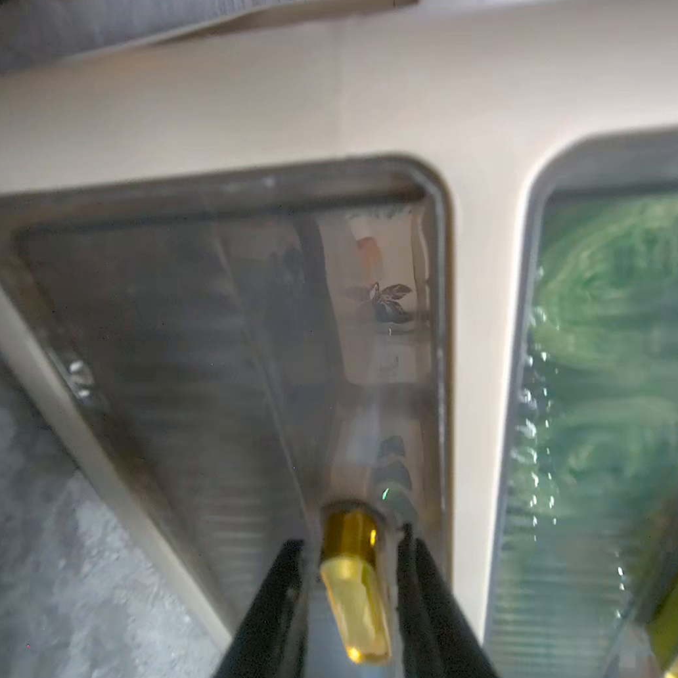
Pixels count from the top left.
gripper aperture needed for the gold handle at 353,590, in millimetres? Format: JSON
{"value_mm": 11}
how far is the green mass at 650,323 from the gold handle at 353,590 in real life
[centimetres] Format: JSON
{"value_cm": 7.1}
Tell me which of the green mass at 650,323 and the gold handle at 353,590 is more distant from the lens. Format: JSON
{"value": "gold handle"}
